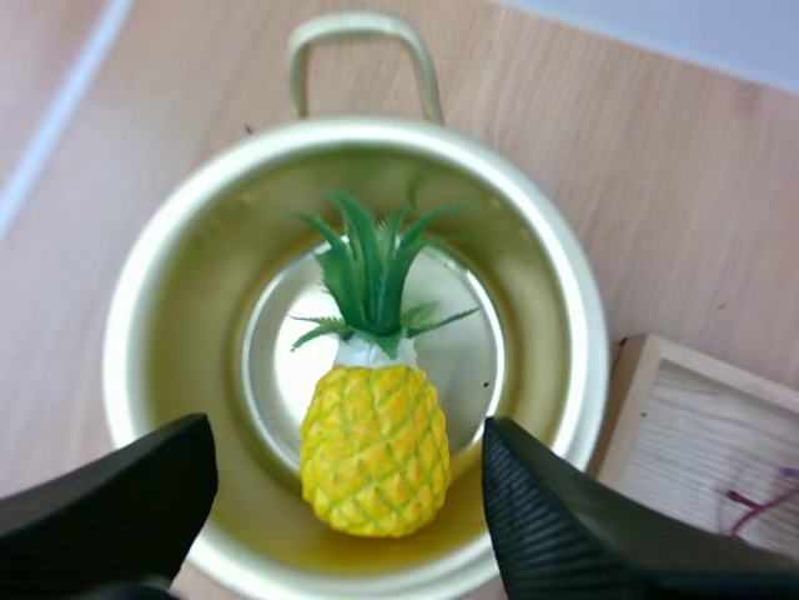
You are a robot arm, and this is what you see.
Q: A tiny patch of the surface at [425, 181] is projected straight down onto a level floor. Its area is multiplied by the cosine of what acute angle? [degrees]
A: ~83°.
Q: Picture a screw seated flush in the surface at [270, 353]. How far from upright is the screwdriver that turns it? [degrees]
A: ~20°.
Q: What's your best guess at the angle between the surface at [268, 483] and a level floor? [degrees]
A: ~81°.
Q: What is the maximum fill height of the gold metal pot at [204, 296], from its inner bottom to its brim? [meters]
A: ~0.072 m.
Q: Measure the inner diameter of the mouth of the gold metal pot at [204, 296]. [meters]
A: ~0.146 m.
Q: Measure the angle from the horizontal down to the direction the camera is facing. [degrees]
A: ~78°.
